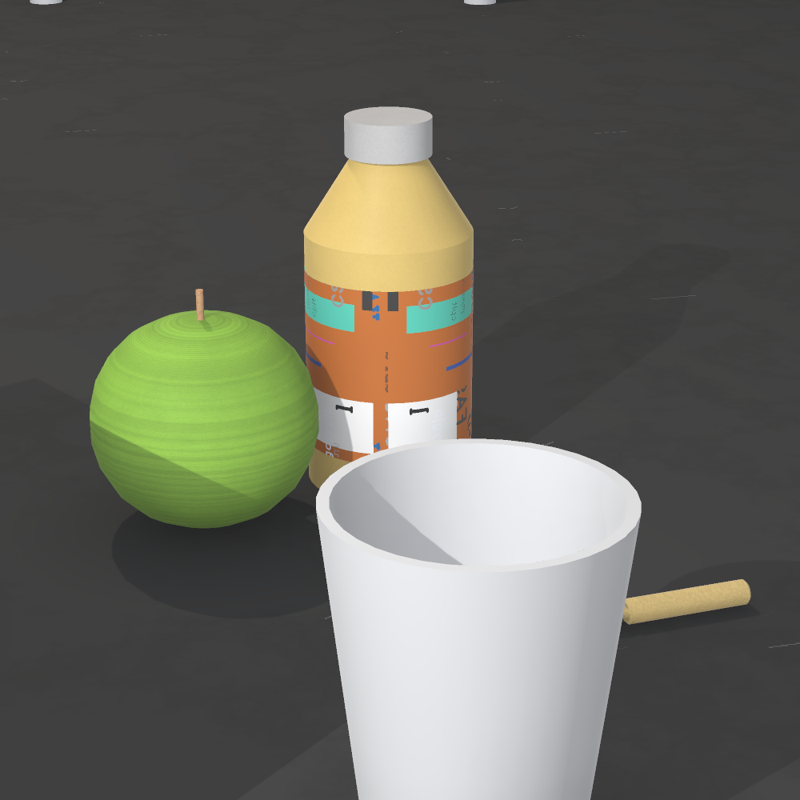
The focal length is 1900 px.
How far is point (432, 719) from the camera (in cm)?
41.9
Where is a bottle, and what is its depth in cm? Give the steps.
Position in the image: (388, 296)
Endpoints: (305, 297), (472, 297)
Apparent span = 472 - 305 = 167 px
True span ≈ 5.8 cm
Distance = focal length × true span / apparent span = 1900 × 5.8 / 167 = 66.0 cm
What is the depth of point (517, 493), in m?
0.466
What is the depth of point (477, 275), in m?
0.914
